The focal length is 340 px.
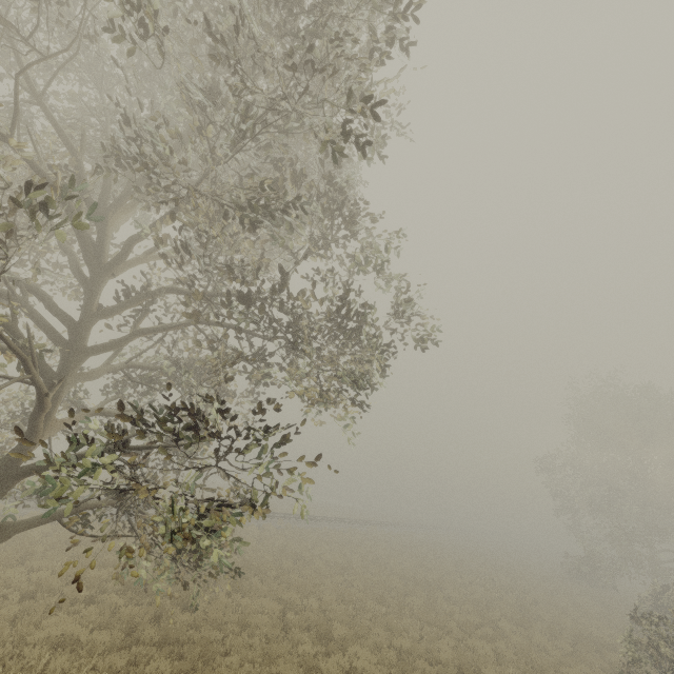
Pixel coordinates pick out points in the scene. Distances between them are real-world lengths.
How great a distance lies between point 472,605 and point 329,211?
20.4m

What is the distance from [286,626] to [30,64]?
15.9 metres

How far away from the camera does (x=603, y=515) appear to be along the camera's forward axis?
94.4ft

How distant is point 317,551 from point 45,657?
55.5 feet

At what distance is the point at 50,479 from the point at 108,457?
2.53 feet

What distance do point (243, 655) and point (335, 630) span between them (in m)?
3.82

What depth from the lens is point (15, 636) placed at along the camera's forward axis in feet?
25.0

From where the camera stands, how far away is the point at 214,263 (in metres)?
6.11

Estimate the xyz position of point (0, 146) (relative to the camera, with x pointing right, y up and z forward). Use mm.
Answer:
(-8011, 4526, 8023)

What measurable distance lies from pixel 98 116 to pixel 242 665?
15097 mm

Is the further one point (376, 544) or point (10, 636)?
point (376, 544)

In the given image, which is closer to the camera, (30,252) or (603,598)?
(30,252)

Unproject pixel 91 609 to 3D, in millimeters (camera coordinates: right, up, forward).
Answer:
(-6715, -7434, 9203)

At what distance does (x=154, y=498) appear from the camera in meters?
5.40

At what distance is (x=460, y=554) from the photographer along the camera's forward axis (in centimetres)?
3341

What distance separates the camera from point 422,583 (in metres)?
19.6

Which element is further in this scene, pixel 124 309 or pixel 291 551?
pixel 291 551

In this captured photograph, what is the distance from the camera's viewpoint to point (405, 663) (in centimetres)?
984

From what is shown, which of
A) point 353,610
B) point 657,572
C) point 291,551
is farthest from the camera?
point 657,572

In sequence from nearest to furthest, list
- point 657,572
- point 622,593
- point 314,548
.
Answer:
point 314,548
point 657,572
point 622,593

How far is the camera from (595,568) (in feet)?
93.4
